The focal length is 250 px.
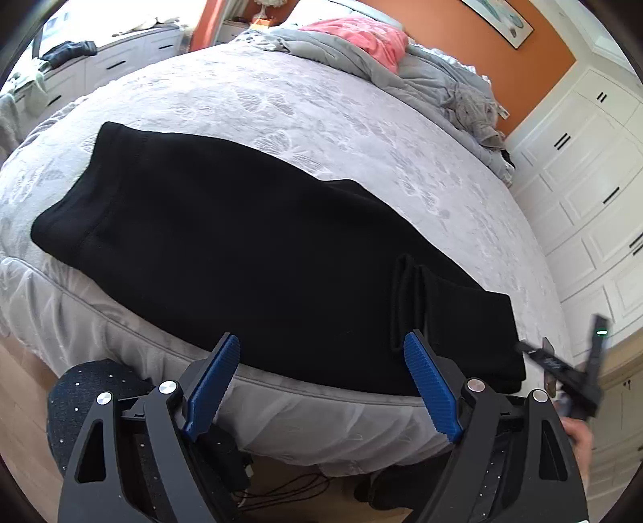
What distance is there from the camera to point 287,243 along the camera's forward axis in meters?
0.215

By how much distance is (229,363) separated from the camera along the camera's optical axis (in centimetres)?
9.8

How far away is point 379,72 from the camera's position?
0.904 metres

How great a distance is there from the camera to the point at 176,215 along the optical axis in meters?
0.175

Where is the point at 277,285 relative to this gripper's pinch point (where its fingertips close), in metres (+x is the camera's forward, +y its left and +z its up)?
(0.063, 0.036, 0.023)

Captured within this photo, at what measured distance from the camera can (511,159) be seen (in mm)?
1874

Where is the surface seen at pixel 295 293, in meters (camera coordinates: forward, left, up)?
(0.198, 0.023, -0.018)

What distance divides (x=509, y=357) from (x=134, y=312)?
0.428 meters

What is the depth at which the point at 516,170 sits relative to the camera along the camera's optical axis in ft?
5.945

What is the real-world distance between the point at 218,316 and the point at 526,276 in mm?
804

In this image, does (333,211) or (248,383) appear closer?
(248,383)

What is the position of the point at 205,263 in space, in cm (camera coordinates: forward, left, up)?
(17.2, 8.9, 0.5)

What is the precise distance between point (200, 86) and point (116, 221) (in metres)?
0.373

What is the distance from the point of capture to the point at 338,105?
1.762 ft

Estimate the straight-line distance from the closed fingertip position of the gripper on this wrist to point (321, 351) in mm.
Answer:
66

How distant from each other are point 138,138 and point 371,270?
0.282 meters

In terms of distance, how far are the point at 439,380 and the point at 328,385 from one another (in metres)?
0.131

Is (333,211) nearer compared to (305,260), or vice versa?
(305,260)

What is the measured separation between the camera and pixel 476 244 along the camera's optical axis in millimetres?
464

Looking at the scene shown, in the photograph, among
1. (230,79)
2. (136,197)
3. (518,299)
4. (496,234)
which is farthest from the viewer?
(496,234)

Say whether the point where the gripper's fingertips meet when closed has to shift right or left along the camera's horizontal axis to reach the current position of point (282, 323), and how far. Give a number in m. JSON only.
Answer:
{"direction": "left", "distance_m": 0.030}

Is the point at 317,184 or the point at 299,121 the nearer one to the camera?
the point at 317,184

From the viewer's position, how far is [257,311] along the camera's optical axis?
0.177 meters

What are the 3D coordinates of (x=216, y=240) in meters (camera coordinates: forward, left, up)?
(0.184, 0.085, 0.024)

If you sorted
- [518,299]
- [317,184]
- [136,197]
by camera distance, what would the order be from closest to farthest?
[136,197]
[317,184]
[518,299]

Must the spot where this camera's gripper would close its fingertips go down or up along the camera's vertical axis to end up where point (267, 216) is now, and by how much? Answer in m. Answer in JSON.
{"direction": "up", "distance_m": 0.083}

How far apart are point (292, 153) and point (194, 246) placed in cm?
22.2
